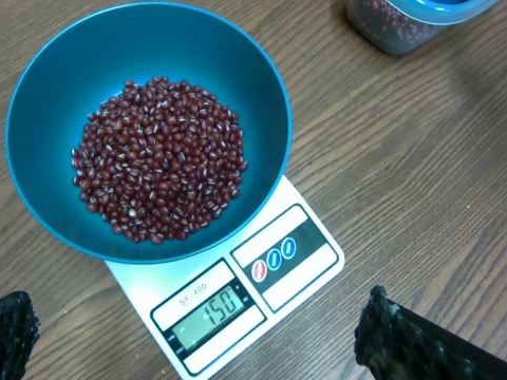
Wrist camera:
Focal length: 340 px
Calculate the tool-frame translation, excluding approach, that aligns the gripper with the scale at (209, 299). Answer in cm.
right by 0.6 centimetres, down by 11.2 centimetres
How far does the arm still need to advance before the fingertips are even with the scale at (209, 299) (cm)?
12.2 centimetres
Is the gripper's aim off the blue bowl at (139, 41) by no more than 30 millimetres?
no
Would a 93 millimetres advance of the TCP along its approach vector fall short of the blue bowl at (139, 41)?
yes
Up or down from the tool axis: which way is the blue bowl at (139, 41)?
up
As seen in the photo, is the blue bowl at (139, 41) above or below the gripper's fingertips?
above
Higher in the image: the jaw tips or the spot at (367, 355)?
the jaw tips
